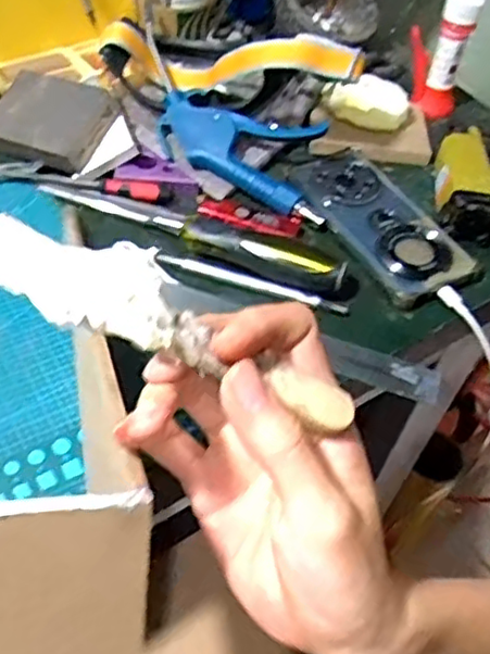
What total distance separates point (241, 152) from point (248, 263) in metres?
0.145

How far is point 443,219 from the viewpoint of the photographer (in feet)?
1.874

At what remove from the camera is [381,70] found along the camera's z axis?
0.715 meters

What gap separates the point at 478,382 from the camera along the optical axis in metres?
1.402

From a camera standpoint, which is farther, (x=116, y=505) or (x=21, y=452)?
(x=21, y=452)

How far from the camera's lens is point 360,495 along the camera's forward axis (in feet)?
0.816

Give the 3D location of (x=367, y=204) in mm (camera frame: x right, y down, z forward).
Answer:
(100, -100, 572)

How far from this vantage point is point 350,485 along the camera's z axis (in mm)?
248

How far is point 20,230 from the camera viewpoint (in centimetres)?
23.1

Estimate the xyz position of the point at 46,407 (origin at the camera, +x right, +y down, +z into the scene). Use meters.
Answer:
(-0.125, 0.051, 0.431)

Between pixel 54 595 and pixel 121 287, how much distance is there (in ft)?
0.353

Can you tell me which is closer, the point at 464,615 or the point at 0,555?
the point at 0,555

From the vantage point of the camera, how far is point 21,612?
234mm

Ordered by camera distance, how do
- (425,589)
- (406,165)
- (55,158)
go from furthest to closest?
(406,165) > (55,158) > (425,589)

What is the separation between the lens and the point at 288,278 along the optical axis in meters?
0.508

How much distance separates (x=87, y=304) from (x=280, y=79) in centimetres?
40.4

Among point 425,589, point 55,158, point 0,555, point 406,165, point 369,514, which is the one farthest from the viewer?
point 406,165

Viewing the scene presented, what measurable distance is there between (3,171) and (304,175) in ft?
0.810

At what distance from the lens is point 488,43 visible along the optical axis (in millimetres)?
1143

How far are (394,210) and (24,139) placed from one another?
0.991 ft

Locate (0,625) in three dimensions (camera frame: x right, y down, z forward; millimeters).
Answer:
(-84, 102, 234)

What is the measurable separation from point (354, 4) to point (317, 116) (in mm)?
157

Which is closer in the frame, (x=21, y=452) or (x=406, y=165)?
(x=21, y=452)
